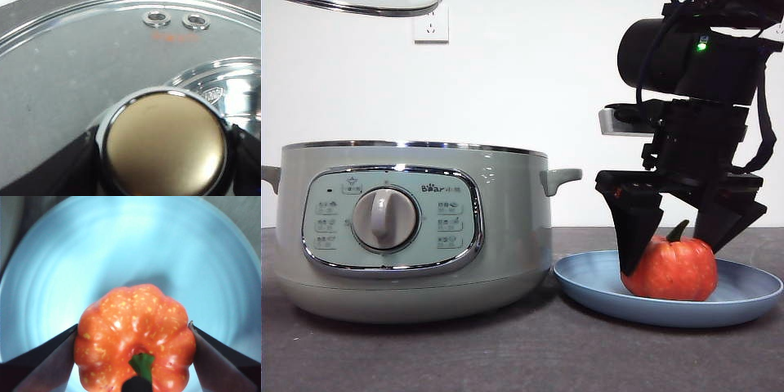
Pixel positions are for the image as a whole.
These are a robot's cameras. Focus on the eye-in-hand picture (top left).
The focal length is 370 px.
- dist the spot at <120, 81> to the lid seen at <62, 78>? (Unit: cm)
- The distance is about 2.6cm.
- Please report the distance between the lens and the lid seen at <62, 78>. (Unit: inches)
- I'd estimate 6.7in.
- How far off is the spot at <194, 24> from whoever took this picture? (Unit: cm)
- Around 18.0cm.
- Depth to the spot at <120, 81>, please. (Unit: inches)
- Somewhere near 6.6in.
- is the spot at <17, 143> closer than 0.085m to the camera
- no
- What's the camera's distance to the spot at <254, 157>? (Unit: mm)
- The spot at <254, 157> sits about 102mm away.
